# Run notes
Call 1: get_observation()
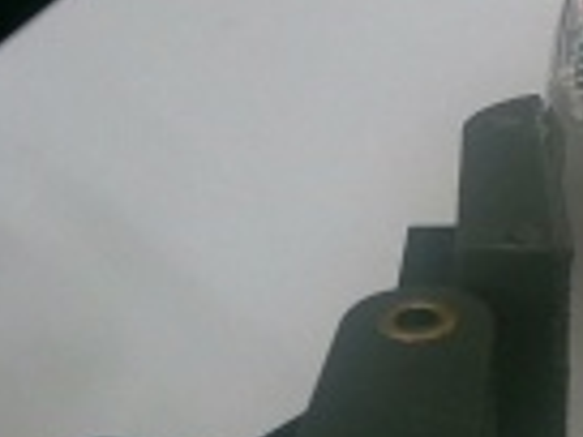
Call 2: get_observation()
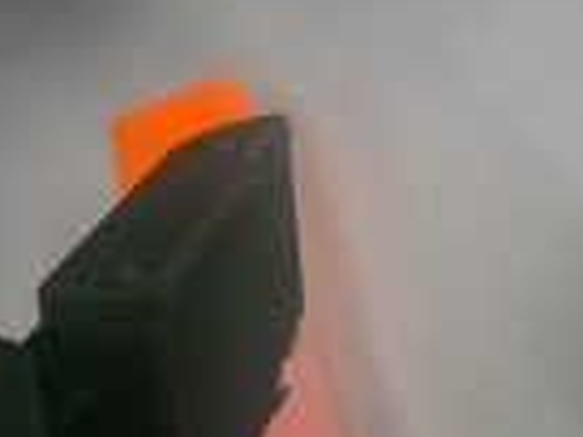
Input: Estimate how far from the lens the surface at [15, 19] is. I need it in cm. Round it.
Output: Estimated at 21 cm.
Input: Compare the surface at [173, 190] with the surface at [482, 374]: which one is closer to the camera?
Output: The surface at [173, 190] is closer to the camera.
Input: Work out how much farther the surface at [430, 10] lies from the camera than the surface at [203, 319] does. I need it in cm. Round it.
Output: 10 cm.
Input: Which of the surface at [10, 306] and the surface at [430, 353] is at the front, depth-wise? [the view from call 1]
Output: The surface at [430, 353] is in front.
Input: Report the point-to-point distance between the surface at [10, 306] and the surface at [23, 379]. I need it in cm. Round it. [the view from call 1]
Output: Approximately 3 cm.
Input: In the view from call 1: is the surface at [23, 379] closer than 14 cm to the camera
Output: Nope.
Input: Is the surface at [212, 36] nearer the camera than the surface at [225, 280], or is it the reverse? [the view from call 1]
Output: The nearer one is the surface at [225, 280].
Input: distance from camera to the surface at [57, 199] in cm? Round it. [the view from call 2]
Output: Around 19 cm.
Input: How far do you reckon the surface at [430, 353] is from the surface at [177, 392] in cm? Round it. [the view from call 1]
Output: About 21 cm.
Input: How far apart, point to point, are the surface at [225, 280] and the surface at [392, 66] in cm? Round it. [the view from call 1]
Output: About 9 cm.
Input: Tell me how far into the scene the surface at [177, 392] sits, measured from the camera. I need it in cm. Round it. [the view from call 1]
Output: Somewhere near 27 cm.
